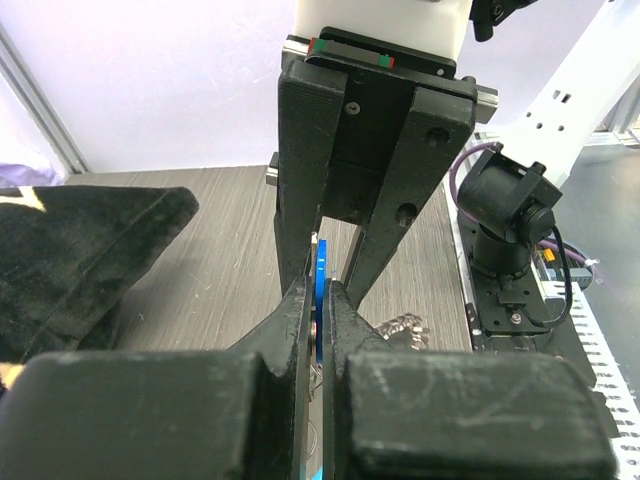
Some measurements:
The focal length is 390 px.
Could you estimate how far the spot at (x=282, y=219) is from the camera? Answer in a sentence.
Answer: I'd say 157mm.
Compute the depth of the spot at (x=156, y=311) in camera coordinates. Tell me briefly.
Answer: About 499mm from the camera.
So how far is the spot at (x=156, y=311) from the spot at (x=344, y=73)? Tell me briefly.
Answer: roughly 453mm
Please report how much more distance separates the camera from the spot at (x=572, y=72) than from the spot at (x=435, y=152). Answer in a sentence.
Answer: The gap is 210mm.
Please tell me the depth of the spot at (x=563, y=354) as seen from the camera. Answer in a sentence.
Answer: The depth is 385mm.
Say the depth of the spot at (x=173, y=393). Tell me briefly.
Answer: 32mm from the camera.
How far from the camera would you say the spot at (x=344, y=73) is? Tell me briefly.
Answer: Approximately 127mm.
